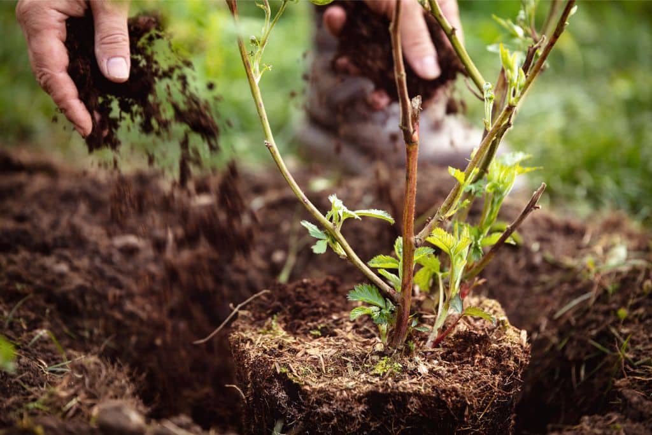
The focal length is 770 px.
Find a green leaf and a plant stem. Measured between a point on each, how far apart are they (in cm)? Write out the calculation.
Green leaf: pixel (367, 295), depth ≈ 48.5 cm
Plant stem: pixel (467, 173), depth ≈ 48.5 cm
Difference across the image ≈ 9.9 cm
Depth difference = 48.5 - 48.5 = 0.0 cm
Total distance = sqrt(difference across the image^2 + depth difference^2) = sqrt(9.9^2 + 0.0^2) = 9.9 cm
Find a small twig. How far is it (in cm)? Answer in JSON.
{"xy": [507, 234], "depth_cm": 52.2}
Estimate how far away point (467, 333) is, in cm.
52.1
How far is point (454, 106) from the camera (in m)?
0.678
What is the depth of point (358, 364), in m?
0.498
